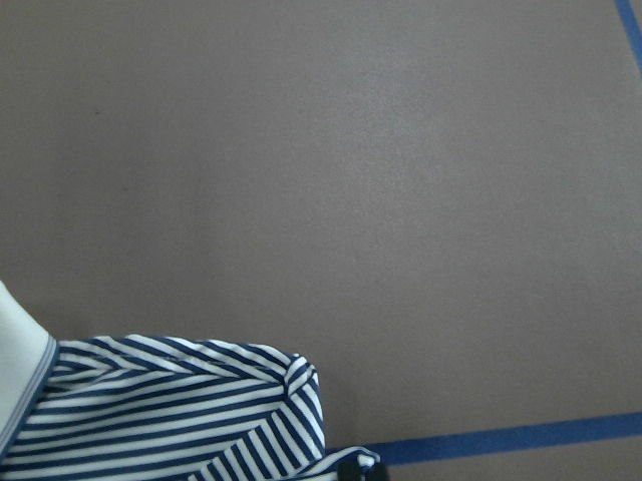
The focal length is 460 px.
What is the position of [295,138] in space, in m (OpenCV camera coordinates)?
(-0.015, -0.056, 0.258)

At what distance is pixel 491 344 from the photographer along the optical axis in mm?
225

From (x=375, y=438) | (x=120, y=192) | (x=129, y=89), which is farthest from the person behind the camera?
(x=129, y=89)

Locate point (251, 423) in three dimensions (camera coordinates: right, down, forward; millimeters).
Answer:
(-31, 81, 203)

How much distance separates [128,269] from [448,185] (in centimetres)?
17.2

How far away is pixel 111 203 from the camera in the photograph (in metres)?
0.241

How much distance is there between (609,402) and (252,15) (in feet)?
0.944

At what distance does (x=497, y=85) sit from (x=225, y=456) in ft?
0.812

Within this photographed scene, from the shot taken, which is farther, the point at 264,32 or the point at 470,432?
the point at 264,32

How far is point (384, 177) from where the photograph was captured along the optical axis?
25.3 cm

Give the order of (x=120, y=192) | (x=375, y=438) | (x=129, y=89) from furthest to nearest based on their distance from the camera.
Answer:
(x=129, y=89)
(x=120, y=192)
(x=375, y=438)

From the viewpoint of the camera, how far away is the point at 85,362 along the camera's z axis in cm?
20.6

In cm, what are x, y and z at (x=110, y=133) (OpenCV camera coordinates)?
(-11.6, -5.8, 25.4)

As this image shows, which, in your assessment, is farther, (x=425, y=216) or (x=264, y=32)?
(x=264, y=32)

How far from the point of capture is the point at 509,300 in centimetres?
23.3

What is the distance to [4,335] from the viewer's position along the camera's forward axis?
19.8cm

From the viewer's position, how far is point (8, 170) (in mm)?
245

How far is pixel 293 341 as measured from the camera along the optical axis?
22.2 cm

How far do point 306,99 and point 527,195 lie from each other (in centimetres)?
13.4

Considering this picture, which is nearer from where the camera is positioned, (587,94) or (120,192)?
(120,192)

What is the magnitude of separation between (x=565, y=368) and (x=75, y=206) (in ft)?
0.844

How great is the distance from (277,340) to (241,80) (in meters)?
0.151

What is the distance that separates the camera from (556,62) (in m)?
0.283
